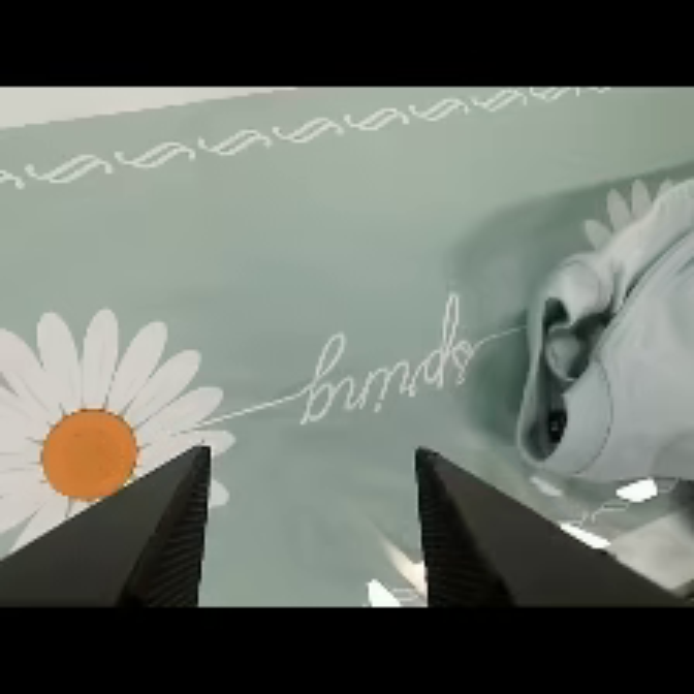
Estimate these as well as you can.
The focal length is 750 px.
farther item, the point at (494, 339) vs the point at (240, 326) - the point at (494, 339)
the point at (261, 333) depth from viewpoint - 33.2 centimeters
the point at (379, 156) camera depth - 34.9 centimeters
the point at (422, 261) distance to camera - 36.2 centimeters
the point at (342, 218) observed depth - 34.4 centimeters
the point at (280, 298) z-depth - 33.5 centimeters
